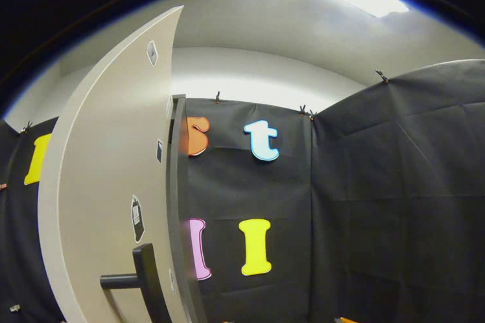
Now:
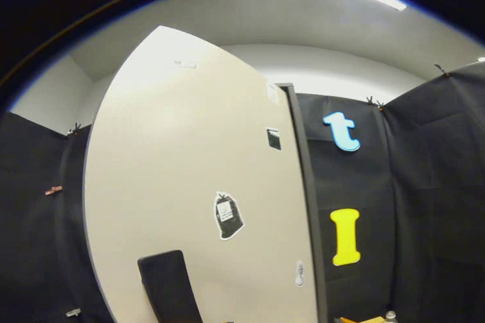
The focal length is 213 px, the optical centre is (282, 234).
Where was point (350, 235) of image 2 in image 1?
[260, 246]
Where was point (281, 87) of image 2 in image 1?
[174, 98]
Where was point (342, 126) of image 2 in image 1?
[262, 135]
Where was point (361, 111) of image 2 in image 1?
[289, 120]
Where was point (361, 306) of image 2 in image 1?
[276, 316]
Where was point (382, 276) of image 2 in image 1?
[298, 287]
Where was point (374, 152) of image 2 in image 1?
[295, 162]
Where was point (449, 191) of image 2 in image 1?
[366, 202]
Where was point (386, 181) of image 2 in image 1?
[304, 192]
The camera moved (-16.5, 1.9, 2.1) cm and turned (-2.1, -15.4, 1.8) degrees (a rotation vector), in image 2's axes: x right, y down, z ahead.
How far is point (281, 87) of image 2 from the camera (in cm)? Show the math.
In image 1: (174, 98)
Lens distortion: too large to triangulate
Depth by eye ≈ 36.6 cm
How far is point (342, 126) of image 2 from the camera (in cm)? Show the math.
In image 1: (262, 135)
Lens distortion: too large to triangulate
Depth by eye ≈ 96.4 cm
